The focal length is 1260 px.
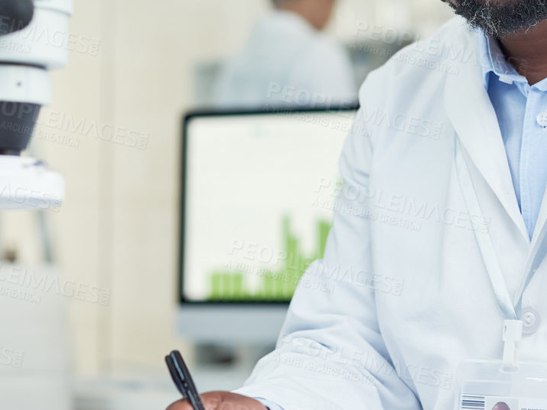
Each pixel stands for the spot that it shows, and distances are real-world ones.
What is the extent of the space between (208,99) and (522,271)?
383cm

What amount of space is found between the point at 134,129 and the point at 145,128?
0.05m

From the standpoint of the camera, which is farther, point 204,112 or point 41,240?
point 41,240

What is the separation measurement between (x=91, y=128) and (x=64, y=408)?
2.99m

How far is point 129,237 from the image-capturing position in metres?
5.28

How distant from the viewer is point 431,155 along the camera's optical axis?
1.44 meters

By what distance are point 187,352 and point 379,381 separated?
10.1ft

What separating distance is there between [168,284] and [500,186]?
3.90m

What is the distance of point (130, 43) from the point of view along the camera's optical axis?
5240 millimetres

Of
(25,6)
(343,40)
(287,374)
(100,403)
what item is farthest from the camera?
(343,40)

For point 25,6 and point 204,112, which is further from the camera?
point 204,112

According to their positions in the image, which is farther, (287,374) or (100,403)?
(100,403)

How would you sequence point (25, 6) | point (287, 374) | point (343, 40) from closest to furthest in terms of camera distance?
point (25, 6)
point (287, 374)
point (343, 40)

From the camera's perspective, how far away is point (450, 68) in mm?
1483

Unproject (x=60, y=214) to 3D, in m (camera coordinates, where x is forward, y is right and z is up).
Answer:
(5.58, -0.93, -0.04)

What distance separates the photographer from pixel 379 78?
1.56m

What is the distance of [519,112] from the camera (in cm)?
142

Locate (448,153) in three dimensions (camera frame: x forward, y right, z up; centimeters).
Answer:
(142, 20, 6)

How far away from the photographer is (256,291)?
2.87 meters

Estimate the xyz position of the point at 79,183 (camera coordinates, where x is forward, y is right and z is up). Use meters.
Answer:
(5.54, -0.84, 0.09)

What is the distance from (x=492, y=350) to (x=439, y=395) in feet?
0.26

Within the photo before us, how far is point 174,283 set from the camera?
519cm

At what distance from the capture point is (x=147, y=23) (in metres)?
5.21
